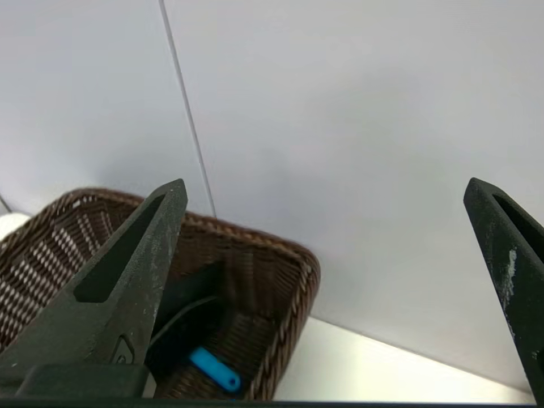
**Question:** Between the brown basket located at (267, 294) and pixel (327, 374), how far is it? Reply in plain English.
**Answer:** Straight-line distance, pixel (327, 374) to the brown basket located at (267, 294): 9.3 centimeters.

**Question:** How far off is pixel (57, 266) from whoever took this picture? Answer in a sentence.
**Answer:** Along the camera's viewing axis, pixel (57, 266) is 39.2 centimeters out.

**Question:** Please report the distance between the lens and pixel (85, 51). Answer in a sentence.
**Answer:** Pixel (85, 51) sits 30.5 centimeters from the camera.

